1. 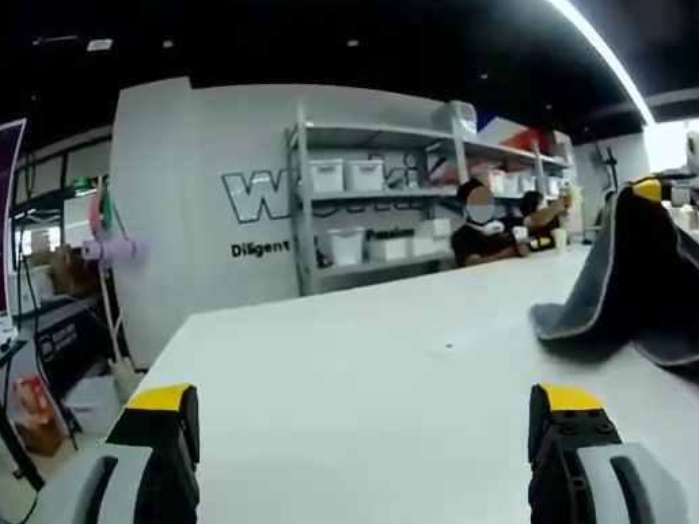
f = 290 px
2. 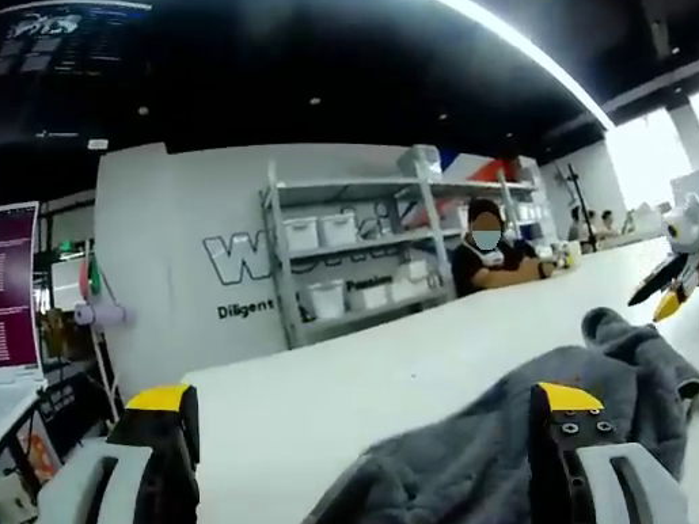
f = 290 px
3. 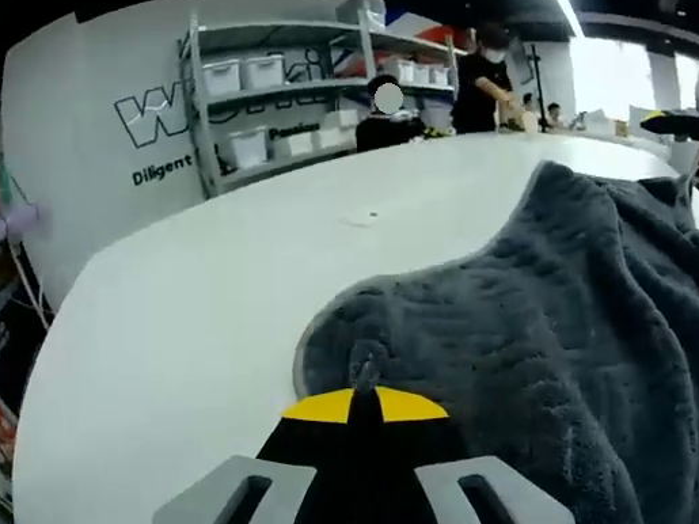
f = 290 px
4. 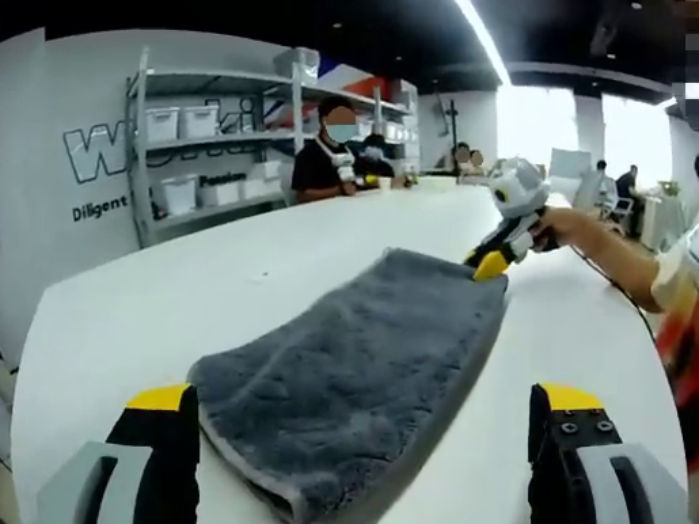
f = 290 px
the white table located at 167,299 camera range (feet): 1.3
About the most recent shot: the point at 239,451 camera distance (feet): 0.4
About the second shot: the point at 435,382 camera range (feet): 1.4
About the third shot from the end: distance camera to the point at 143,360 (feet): 6.3
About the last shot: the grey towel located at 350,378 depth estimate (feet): 0.7
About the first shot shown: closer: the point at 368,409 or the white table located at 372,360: point at 368,409
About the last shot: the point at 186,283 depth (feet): 1.6
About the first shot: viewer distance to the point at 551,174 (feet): 13.4
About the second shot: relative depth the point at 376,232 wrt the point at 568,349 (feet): 9.9
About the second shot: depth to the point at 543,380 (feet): 0.7
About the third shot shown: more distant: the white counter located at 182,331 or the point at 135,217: point at 135,217
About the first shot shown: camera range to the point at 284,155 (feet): 8.5
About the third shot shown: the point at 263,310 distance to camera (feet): 0.7
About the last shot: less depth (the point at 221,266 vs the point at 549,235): point at 549,235
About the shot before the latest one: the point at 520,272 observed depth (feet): 0.6
